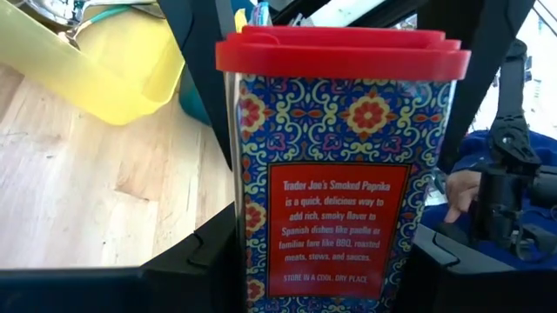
the spice tin @ (338, 165) depth: 5.9cm
the spice tin @ (338, 165) to the spot at (385, 143) straight line: 1.0cm
depth at the spot at (36, 110): 22.8cm
front-most of the spot at (124, 111), the spot at (476, 34): The spot at (476, 34)
Euclidean distance the spot at (36, 110) to the spot at (215, 196): 19.0cm
the spot at (215, 196) distance from viewpoint: 34.9cm
distance between the spot at (124, 111) and the spot at (476, 34): 26.5cm
